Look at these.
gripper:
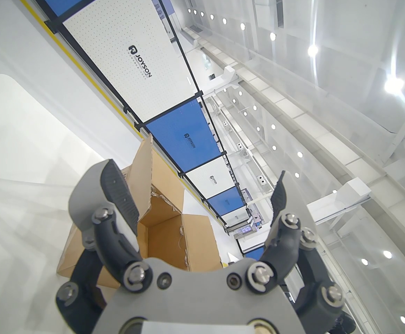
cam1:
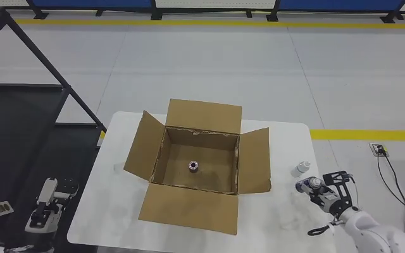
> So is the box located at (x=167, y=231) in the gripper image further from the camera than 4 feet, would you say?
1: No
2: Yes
1
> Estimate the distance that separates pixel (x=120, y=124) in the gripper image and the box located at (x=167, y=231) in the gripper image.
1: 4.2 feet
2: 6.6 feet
2
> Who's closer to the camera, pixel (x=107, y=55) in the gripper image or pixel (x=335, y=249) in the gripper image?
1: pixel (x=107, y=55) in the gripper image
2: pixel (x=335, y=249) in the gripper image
1
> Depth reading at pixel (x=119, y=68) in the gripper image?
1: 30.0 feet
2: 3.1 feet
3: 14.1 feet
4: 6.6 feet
4
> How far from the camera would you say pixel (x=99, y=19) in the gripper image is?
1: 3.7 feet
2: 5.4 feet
2
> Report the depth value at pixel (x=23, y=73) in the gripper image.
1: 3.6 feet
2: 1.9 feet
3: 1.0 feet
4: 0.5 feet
1
